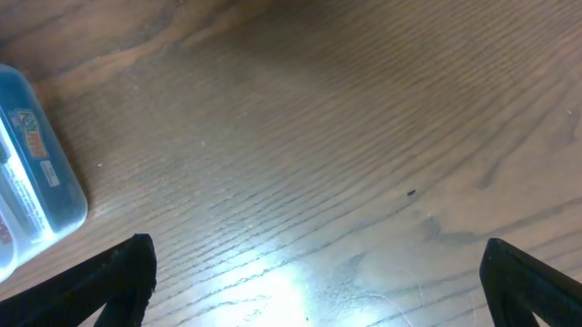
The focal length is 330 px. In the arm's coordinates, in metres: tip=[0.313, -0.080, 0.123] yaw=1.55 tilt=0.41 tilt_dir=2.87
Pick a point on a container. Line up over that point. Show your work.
Container: pixel (41, 205)
Where the gripper would land: (297, 186)
Gap right in the picture ~ -0.144 m
Gap up in the picture ~ -0.004 m
Picture right, in the arm's axes = (cos(yaw), sin(yaw)) = (cos(1.55), sin(1.55)) = (0.021, 1.000)
Picture up, in the arm's axes = (-sin(yaw), cos(yaw)) = (-1.000, 0.021)
Move = gap right * picture right + gap up * picture up = -0.144 * (0.021, 1.000) + (-0.004) * (-1.000, 0.021) = (0.001, -0.144) m
Target = tip + move = (0.313, -0.080) + (0.001, -0.144) = (0.314, -0.224) m
Length of the move = sqrt(0.001**2 + (-0.144)**2) = 0.144 m
Lined up before moving (within 0.02 m)? 0.144 >= 0.02, so no
